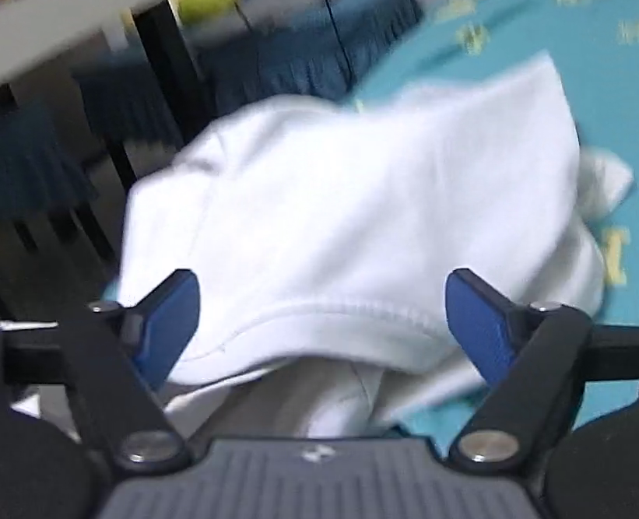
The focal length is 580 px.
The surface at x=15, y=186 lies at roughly 109.1 cm from the camera.
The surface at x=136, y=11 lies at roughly 77.8 cm from the camera.
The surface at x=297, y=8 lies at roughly 98.0 cm from the camera.
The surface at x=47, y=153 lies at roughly 115.1 cm from the camera.
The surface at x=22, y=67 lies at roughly 61.3 cm from the camera.
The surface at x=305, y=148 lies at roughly 30.1 cm from the camera.
